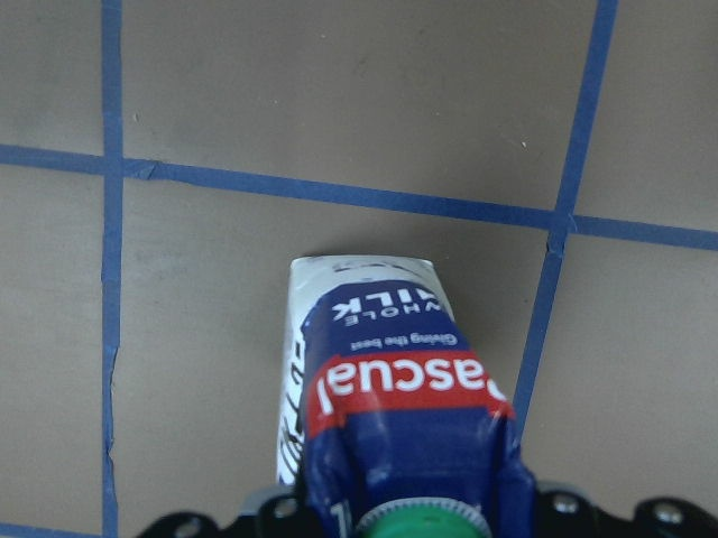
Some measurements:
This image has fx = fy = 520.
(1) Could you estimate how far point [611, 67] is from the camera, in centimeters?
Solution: 25.7 centimeters
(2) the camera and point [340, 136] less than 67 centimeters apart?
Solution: Yes
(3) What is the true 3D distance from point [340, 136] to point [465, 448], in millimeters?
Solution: 184 millimeters
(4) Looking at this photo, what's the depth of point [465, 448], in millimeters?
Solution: 126 millimeters
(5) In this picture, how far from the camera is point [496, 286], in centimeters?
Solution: 28.6 centimeters
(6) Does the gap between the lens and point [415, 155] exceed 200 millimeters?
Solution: Yes
